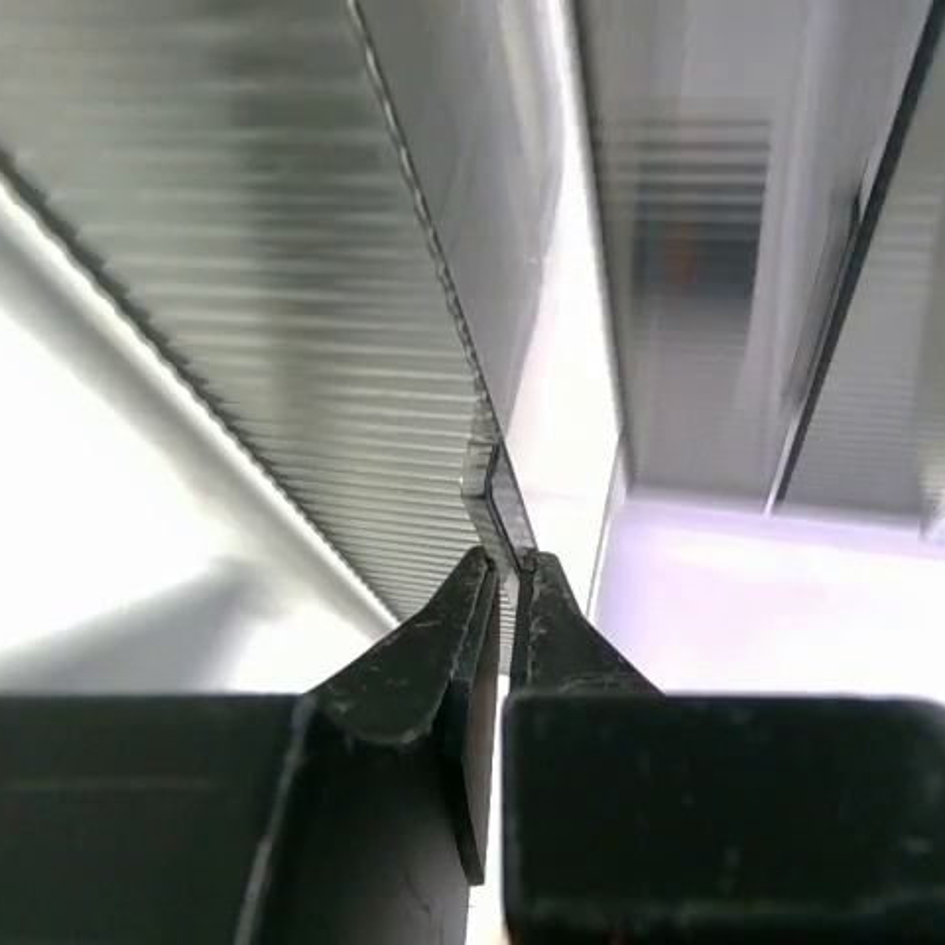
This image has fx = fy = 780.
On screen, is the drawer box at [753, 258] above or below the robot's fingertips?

above

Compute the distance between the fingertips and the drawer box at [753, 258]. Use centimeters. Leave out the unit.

8.0

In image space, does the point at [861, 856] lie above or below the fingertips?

below

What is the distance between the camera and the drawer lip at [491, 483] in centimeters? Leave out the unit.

12.3

